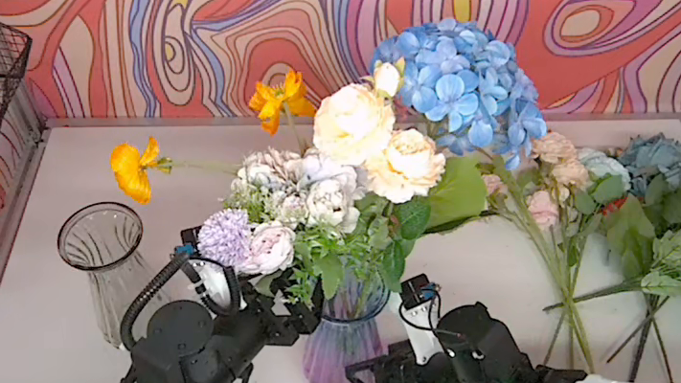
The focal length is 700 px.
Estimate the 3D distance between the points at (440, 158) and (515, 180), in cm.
50.5
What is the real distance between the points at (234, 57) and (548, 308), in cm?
64.3
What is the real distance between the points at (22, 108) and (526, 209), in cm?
86.6
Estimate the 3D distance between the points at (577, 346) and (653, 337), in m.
0.106
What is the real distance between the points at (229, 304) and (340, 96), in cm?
22.2
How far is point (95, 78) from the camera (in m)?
1.205
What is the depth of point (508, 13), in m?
1.135
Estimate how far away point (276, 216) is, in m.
0.684
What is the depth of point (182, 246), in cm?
69.0
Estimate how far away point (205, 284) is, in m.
0.691
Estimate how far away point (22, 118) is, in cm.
122.5
